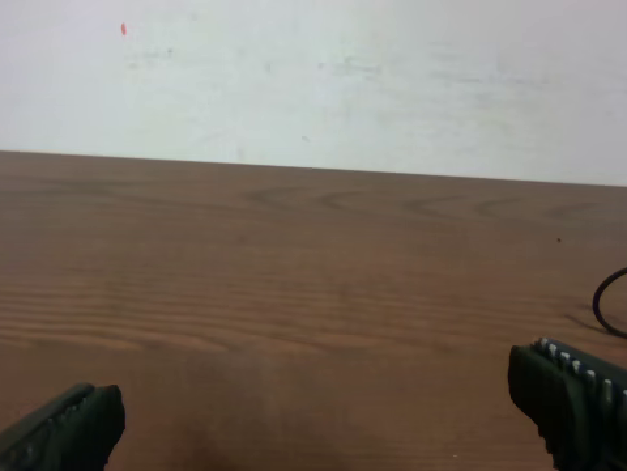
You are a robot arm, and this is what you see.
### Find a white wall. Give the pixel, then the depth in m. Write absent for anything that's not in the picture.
(312,79), 0.545 meters

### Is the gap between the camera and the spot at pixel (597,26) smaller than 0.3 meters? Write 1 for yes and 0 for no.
0

